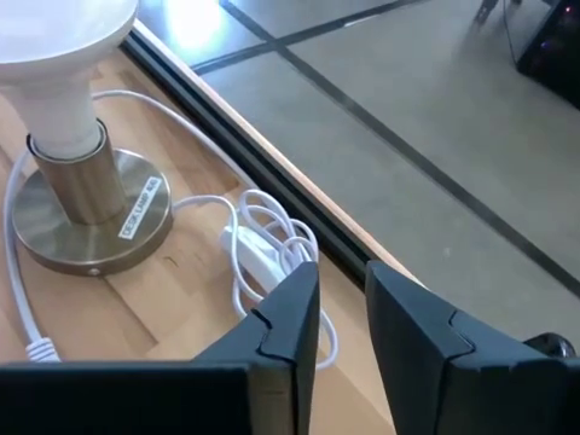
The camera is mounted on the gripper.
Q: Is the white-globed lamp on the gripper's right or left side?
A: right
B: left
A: B
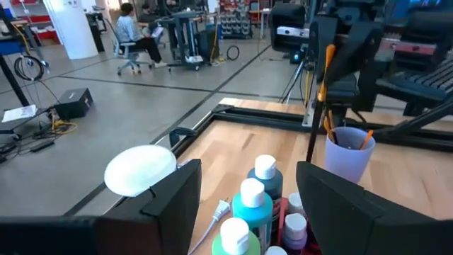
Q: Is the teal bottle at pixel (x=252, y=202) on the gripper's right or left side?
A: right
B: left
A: A
